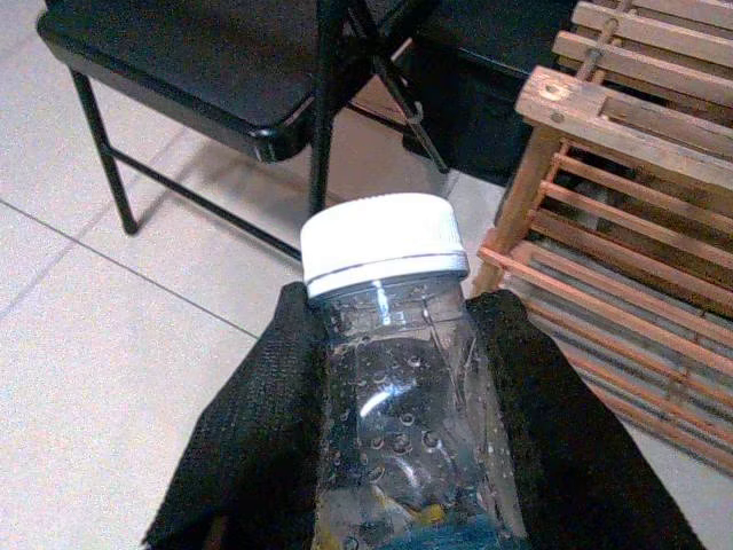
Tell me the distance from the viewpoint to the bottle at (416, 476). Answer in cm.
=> Roughly 7.6 centimeters
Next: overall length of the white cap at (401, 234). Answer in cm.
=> Roughly 2.9 centimeters
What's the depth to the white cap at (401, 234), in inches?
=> Roughly 3.2 inches
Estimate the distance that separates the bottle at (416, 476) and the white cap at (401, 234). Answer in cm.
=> Roughly 4.1 centimeters
